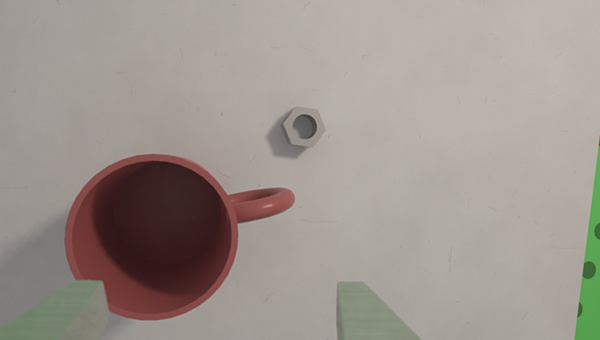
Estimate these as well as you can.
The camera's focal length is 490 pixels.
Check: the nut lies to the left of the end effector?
No.
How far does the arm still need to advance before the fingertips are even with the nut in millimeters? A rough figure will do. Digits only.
206
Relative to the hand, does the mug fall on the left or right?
left
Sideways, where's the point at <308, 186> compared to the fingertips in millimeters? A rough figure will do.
26 right
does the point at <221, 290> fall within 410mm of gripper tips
Yes.
